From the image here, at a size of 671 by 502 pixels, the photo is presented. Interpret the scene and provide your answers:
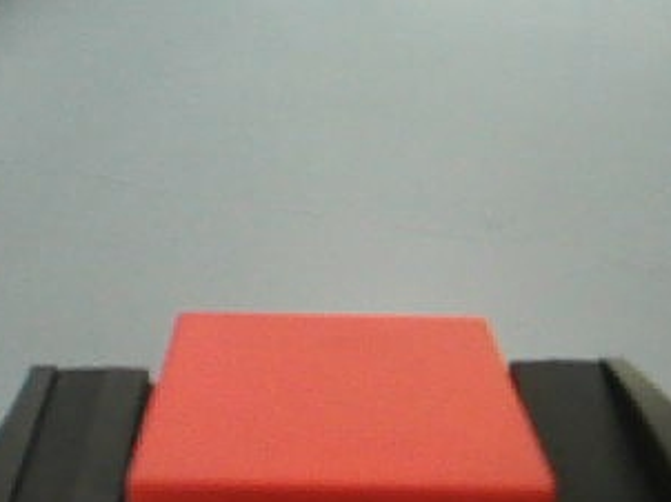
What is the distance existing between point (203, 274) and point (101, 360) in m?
0.208

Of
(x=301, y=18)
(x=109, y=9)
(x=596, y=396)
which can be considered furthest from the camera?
(x=109, y=9)

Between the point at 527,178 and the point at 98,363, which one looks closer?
the point at 98,363

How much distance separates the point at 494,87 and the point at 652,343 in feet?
2.172

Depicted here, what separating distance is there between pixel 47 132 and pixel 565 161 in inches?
38.31

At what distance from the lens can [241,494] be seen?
90 millimetres

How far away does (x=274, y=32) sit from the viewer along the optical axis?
2.241 m

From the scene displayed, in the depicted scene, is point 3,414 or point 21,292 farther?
point 21,292

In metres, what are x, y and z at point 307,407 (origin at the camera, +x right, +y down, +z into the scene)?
(-0.002, 0.014, 0.099)

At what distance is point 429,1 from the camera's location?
2.242 metres

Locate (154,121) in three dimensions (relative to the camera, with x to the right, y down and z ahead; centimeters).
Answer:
(-34.2, -24.5, 205.5)

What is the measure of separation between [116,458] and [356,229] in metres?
1.615

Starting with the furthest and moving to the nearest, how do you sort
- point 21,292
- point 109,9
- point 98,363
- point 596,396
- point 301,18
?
point 109,9 → point 301,18 → point 21,292 → point 98,363 → point 596,396

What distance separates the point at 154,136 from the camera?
2.015m

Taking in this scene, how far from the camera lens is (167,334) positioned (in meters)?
1.611

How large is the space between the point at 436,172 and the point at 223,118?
45.4 cm

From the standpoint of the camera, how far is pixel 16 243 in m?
1.832

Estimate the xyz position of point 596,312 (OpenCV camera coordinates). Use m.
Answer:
(0.352, 0.081, 1.508)

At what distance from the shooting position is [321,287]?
1.630 m

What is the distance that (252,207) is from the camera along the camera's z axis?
1.802 metres

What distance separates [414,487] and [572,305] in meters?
1.465

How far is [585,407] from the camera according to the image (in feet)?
0.362
